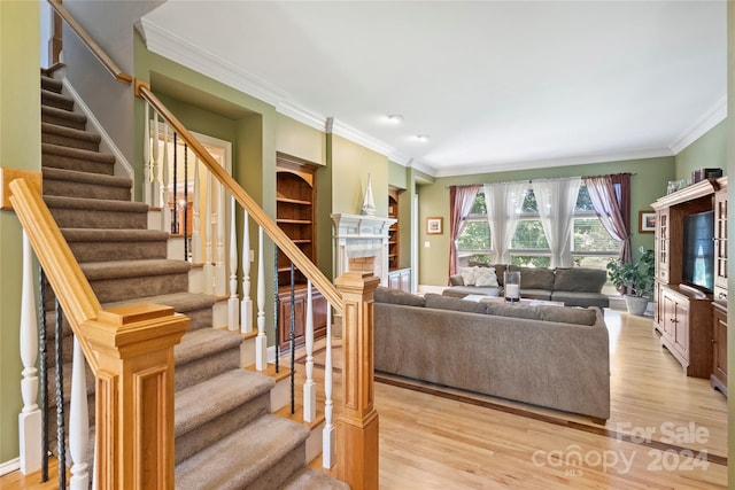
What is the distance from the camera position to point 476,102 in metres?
4.07

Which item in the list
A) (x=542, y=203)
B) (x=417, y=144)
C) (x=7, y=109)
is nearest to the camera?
(x=7, y=109)

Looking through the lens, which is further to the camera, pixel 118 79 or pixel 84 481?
pixel 118 79

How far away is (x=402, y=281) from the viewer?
22.9ft

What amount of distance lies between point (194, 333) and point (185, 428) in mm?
691

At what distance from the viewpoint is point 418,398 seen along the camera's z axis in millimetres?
3066

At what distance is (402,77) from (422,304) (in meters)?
2.19

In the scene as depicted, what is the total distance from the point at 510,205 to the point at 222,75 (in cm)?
598

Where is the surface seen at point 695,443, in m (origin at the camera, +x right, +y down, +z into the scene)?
(2.21, 1.34, 2.41)

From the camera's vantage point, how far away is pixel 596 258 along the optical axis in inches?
265

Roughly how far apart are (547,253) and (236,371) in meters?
6.65

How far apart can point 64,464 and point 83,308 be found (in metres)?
0.73

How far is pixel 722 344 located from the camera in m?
3.01

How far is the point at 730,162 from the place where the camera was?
1403 millimetres

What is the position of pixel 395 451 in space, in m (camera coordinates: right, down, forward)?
(0.18, 1.34, 2.33)

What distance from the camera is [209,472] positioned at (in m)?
1.50

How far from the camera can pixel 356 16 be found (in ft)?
8.30

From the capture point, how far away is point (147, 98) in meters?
2.68

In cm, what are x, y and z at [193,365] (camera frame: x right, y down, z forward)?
(-92, 64, 190)

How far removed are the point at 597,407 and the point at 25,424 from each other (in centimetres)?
331

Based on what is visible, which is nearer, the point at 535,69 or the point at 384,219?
the point at 535,69

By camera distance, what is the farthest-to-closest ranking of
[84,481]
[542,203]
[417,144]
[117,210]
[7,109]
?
[542,203] → [417,144] → [117,210] → [7,109] → [84,481]

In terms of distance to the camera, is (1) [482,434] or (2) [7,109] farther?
(1) [482,434]
